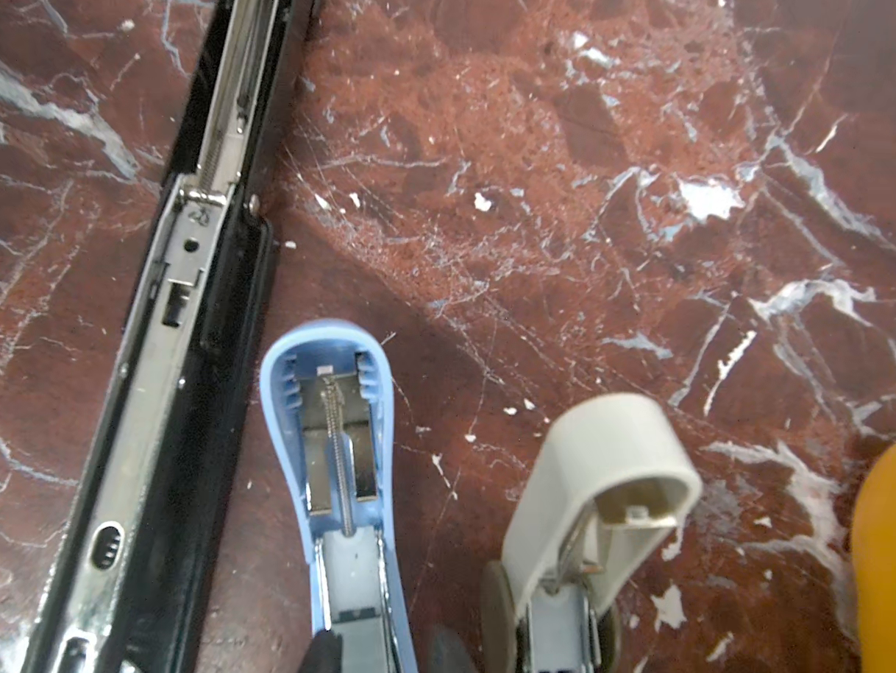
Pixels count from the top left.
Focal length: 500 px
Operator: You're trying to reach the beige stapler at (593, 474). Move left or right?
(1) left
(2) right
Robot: (2) right
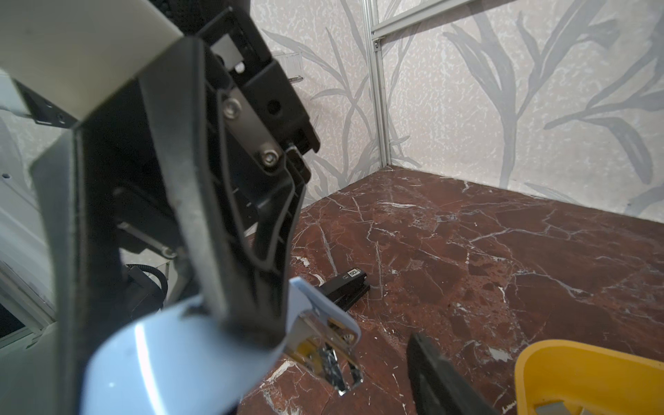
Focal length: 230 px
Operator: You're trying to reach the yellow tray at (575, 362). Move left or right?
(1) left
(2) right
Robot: (2) right
